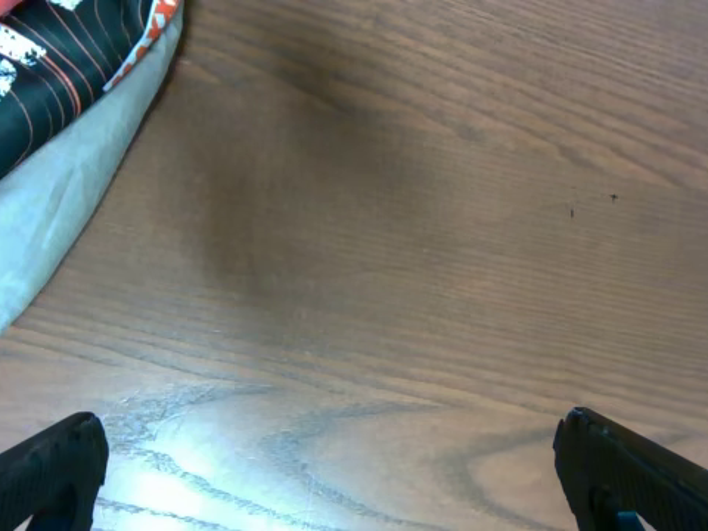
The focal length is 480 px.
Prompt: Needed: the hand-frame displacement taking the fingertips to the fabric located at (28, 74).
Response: 14.4 cm to the left, then 5.5 cm up, then 17.1 cm forward

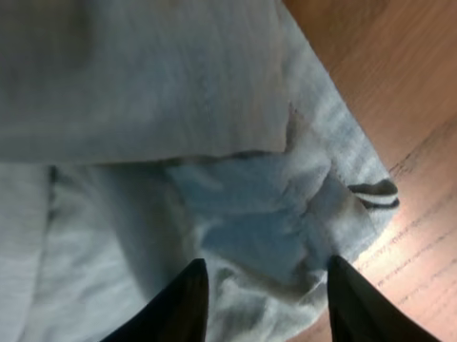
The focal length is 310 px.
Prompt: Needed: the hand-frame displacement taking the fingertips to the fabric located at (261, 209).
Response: 0.2 cm to the left, then 1.3 cm up, then 2.2 cm forward

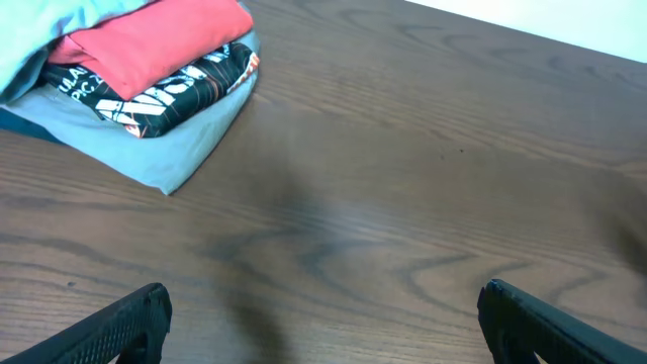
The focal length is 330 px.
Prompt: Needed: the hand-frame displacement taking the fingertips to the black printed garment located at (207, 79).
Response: 13.9 cm to the left, then 1.2 cm up, then 32.5 cm forward

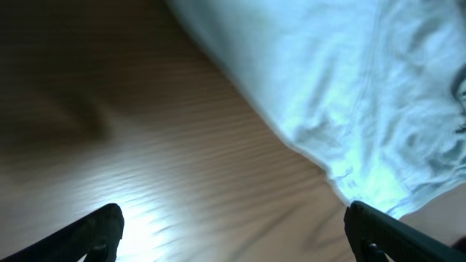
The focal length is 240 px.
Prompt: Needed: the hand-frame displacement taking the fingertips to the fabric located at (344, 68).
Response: 9.1 cm to the right, then 3.3 cm up, then 12.9 cm forward

